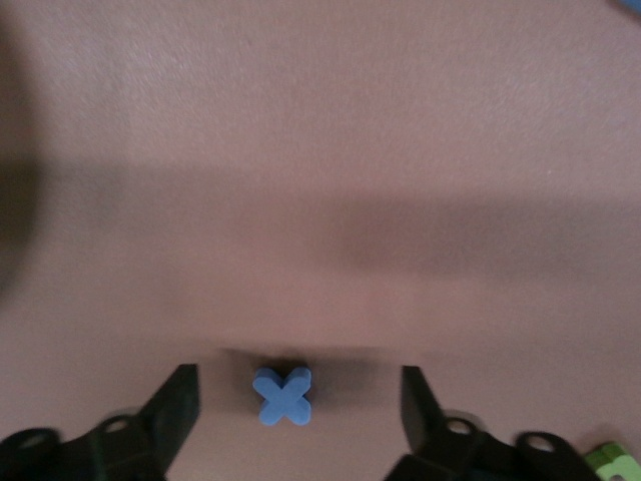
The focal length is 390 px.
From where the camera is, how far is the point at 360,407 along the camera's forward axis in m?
0.170

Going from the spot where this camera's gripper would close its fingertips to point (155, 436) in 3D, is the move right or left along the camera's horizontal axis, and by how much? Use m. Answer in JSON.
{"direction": "left", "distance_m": 0.040}

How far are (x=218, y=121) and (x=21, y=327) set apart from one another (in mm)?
124

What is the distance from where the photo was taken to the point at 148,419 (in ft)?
0.382

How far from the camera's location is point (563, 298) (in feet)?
0.510

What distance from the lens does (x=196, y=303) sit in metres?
0.160

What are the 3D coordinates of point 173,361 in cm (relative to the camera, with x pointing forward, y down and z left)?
(16.7, 5.0, 6.5)

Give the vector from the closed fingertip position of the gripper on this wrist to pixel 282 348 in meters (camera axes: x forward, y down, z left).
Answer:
(0.000, -0.019, 0.007)

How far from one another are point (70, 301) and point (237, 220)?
0.264 feet

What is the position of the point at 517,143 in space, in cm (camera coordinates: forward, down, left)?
(14.1, -3.7, -7.1)

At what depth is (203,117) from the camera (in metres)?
0.142

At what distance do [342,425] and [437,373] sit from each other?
0.048 meters

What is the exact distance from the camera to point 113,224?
15.3cm

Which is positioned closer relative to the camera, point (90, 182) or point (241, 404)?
point (90, 182)

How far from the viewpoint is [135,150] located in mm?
146

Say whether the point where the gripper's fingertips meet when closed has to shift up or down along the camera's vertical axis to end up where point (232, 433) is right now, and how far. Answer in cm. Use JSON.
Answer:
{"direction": "down", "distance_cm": 2.3}

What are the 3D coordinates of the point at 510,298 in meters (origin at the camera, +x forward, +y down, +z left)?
(0.156, 0.021, -0.075)

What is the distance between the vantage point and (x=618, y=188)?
14.4cm

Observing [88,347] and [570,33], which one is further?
[88,347]

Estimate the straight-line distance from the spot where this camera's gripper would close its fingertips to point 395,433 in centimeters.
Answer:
4.8

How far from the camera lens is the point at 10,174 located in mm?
149

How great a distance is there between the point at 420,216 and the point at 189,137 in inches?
3.61

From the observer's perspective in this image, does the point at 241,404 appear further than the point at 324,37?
Yes

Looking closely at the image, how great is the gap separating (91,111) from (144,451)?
0.119 meters

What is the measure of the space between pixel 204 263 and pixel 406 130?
0.305ft
